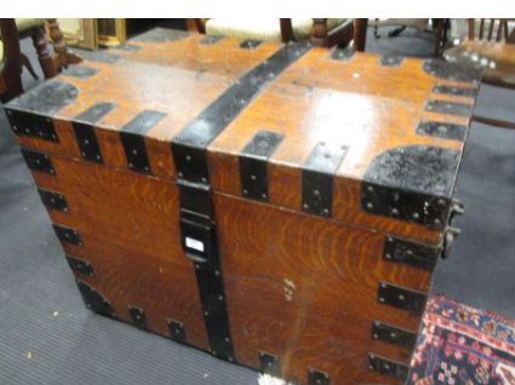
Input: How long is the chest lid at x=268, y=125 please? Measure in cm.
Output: roughly 84.2 cm
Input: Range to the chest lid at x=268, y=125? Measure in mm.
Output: roughly 1305 mm
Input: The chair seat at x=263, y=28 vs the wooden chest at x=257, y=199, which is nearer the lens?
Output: the wooden chest
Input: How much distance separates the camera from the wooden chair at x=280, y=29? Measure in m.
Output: roughly 2.139 m
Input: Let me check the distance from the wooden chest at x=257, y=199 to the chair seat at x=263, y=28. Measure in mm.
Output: roughly 1104 mm
